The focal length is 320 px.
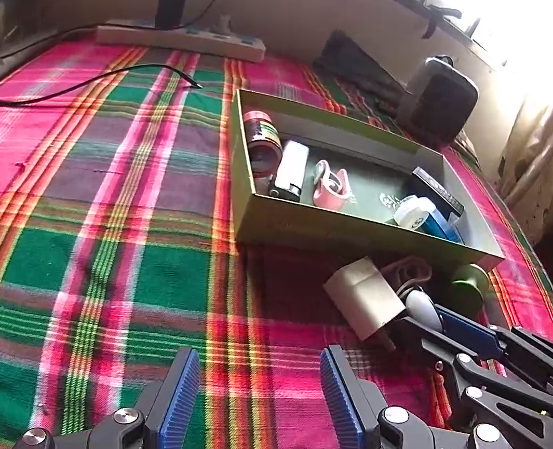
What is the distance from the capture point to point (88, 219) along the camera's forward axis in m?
0.161

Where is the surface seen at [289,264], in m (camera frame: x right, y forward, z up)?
(0.008, 0.187, -0.023)

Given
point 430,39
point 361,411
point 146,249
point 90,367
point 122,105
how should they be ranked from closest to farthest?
point 361,411
point 90,367
point 146,249
point 122,105
point 430,39

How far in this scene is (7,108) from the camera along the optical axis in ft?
0.681

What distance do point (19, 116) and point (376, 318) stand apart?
0.319m

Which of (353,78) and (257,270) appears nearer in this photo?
(257,270)

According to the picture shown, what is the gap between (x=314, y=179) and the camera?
251 mm

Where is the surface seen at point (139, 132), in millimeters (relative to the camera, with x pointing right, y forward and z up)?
(-107, 233, 77)

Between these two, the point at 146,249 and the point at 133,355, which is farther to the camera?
the point at 146,249

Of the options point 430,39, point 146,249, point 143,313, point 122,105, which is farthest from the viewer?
point 430,39

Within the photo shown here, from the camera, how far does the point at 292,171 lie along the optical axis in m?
0.234

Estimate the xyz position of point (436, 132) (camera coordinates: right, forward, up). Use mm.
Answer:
(255, 456, 155)

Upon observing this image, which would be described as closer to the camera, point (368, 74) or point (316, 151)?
point (316, 151)

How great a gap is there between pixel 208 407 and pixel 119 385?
0.130 feet

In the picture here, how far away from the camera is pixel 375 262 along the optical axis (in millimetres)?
211

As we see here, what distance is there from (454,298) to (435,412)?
0.286 feet

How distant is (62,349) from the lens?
0.358 ft

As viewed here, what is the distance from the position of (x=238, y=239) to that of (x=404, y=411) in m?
0.131

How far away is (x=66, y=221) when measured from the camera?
0.155m

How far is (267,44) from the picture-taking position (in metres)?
0.526

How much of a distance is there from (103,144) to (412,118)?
422mm

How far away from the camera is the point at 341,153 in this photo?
308 mm

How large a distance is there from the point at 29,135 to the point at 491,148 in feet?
2.825
